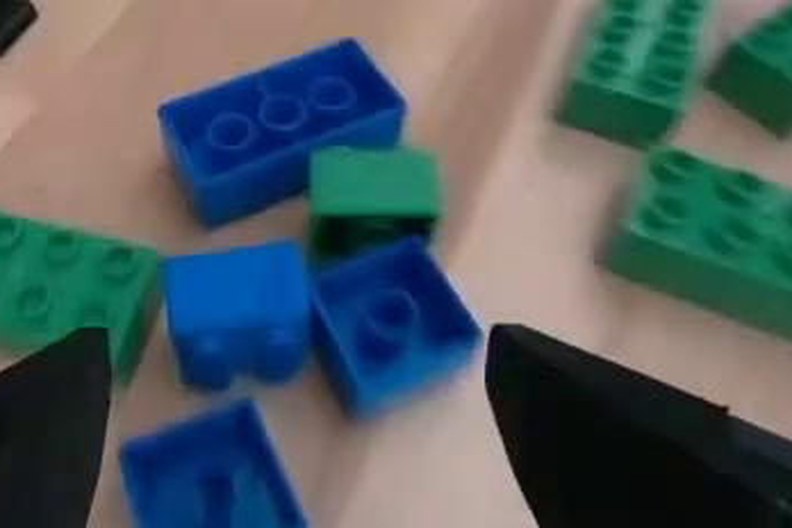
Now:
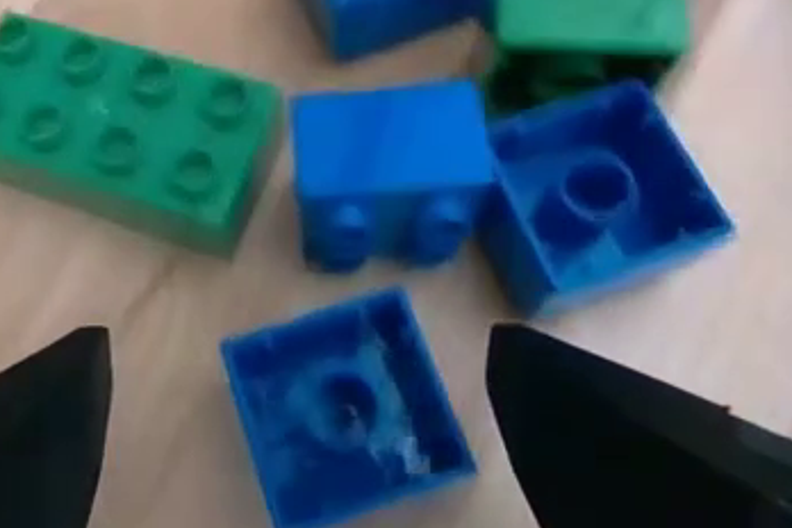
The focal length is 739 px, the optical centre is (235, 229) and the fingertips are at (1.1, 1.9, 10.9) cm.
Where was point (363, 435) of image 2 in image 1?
[226, 518]
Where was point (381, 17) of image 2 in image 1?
[233, 195]
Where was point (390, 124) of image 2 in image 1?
[240, 275]
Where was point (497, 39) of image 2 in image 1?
[314, 209]
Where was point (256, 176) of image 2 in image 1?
[143, 321]
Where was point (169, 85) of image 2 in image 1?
[73, 253]
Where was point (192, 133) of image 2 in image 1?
[91, 289]
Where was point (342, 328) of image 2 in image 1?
[208, 432]
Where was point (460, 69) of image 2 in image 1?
[300, 231]
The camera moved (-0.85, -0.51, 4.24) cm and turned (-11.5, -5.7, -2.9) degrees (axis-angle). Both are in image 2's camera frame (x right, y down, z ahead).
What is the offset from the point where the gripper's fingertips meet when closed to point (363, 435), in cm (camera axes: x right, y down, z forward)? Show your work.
Match in image 1: (226, 518)
Lens distortion: small
Without the rotation = (226, 518) rotated by (11.5, 5.7, 2.9) degrees = (288, 359)
Disparity in y = 359 − 435 = -76 px
Pixels from centre = 359 − 229 = 130 px
Depth = (focal length × move down − pixels from centre × move ahead) ÷ disparity = (739 × (-0.51) − 130 × 4.24) ÷ (-76) = (-376.89 − 551.2) ÷ (-76) = -928.09 ÷ (-76) = 12.2 cm
Right of the camera = (x − centre x) × depth ÷ focal length = (363 − 235) × 12.2 ÷ 739 = 2.1 cm
Down from the camera = (y − centre y) × depth ÷ focal length = (435 − 229) × 12.2 ÷ 739 = 3.4 cm
Offset = (right, down, depth) − fingertips = (2.1, 3.4, 12.2) − (1.1, 1.9, 10.9) = (1.0, 1.5, 1.3) cm
Between the fingers? no
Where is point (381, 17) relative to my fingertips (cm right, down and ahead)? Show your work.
Match in image 1: (233, 195)
Lens distortion: small
Without the rotation = (233, 195) rotated by (11.5, 5.7, 2.9) degrees = (314, 44)
Disparity in x = 314 − 381 = -67 px
Pixels from centre = 314 − 235 = 79 px
Depth = (focal length × move right − pixels from centre × move ahead) ÷ disparity = (739 × (-0.85) − 79 × 4.24) ÷ (-67) = (-628.15 − 334.96) ÷ (-67) = -963.11 ÷ (-67) = 14.4 cm
Right of the camera = (x − centre x) × depth ÷ focal length = (381 − 235) × 14.4 ÷ 739 = 2.8 cm
Down from the camera = (y − centre y) × depth ÷ focal length = (17 − 229) × 14.4 ÷ 739 = -4.1 cm
Offset = (right, down, depth) − fingertips = (2.8, -4.1, 14.4) − (1.1, 1.9, 10.9) = (1.7, -6.0, 3.5) cm
Between the fingers? no
